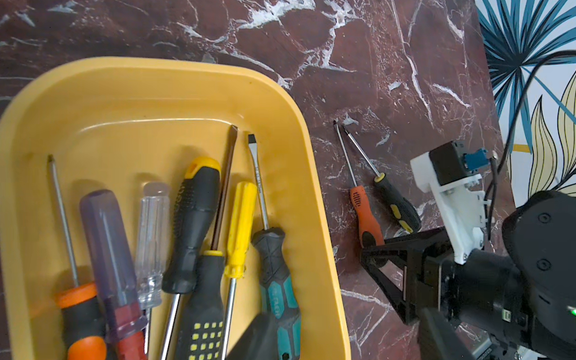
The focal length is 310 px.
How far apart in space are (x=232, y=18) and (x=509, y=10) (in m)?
0.692

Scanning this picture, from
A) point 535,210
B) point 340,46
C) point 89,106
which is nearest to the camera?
point 535,210

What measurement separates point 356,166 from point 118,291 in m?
0.239

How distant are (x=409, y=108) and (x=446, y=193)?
22.0 centimetres

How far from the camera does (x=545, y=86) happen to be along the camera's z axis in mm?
560

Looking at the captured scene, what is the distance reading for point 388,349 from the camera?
343 mm

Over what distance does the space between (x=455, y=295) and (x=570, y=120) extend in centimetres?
57.1

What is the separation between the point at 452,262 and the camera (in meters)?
0.233

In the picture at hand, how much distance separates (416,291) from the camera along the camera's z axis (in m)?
0.245

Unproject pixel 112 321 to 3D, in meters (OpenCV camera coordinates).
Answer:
(-0.095, 0.073, 0.205)

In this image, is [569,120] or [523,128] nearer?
[569,120]

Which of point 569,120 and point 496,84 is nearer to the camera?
point 569,120

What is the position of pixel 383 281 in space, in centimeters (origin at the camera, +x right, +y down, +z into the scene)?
(9.3, 9.0, 29.0)

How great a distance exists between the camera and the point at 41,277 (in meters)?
0.195

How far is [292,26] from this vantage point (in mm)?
328

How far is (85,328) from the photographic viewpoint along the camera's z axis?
0.201 meters

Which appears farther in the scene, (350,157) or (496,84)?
(496,84)

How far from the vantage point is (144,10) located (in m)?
0.255

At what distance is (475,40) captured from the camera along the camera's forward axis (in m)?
0.586

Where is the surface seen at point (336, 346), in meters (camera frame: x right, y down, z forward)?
(0.039, 0.114, 0.236)

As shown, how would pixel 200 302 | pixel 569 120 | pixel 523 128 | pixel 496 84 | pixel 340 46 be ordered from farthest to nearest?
pixel 496 84 > pixel 523 128 > pixel 569 120 > pixel 340 46 > pixel 200 302

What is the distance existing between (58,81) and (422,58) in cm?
46.3

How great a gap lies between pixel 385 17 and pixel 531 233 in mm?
373
